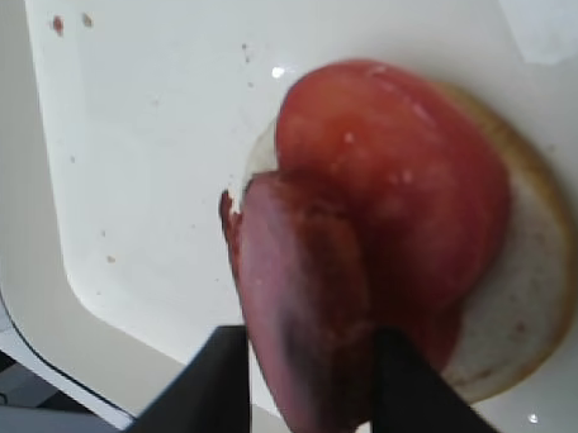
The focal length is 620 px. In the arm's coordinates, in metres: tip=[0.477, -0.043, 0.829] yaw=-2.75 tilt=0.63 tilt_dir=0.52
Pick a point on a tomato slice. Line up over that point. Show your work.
Tomato slice: pixel (365, 125)
Going straight down, the gripper lands at: (310, 375)
Error right in the image: about -0.007 m (measured parallel to the ground, though from here the point appears right of the landing spot)
Error up in the image: about 0.041 m
Image right, in the arm's axes = (cos(yaw), sin(yaw)) = (cos(-2.75), sin(-2.75)) = (-0.924, -0.382)
Image up, in the arm's axes = (-sin(yaw), cos(yaw)) = (0.382, -0.924)
Move = error right * image right + error up * image up = -0.007 * (-0.924, -0.382) + 0.041 * (0.382, -0.924) = (0.022, -0.035) m
Target = tip + move = (0.477, -0.043) + (0.022, -0.035) = (0.499, -0.078) m
Length of the move = sqrt(0.022^2 + (-0.035)^2) = 0.041 m
Lined up already (within 0.02 m)? 0.041 >= 0.02, so no
